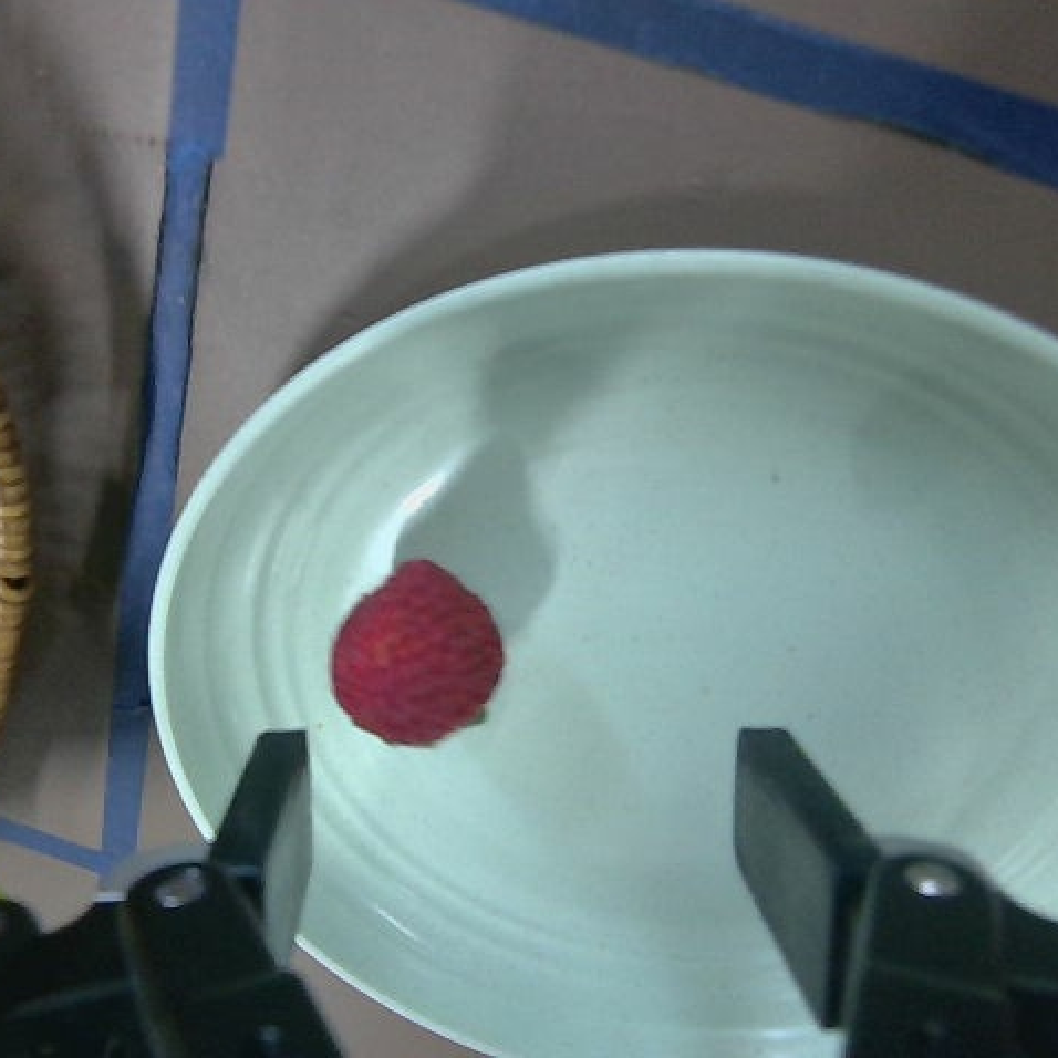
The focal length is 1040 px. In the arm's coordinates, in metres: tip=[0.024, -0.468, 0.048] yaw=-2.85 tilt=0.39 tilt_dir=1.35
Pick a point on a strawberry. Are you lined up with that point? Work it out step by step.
Strawberry: at (419, 658)
Going straight down, the gripper lands at: (559, 609)
Offset right in the picture ≈ -0.022 m
Offset up in the picture ≈ 0.003 m
Picture right, in the arm's axes = (cos(yaw), sin(yaw)) = (cos(-2.85), sin(-2.85)) = (-0.958, -0.287)
Picture up, in the arm's axes = (-sin(yaw), cos(yaw)) = (0.287, -0.958)
Move = offset right × picture right + offset up × picture up = -0.022 × (-0.958, -0.287) + 0.003 × (0.287, -0.958) = (0.022, 0.003) m
Goal = tip + move = (0.024, -0.468) + (0.022, 0.003) = (0.046, -0.465) m
Distance to move = √(0.022² + 0.003²) = 0.022 m
Lined up (within 0.02 m)? 0.022 ≥ 0.02, so no
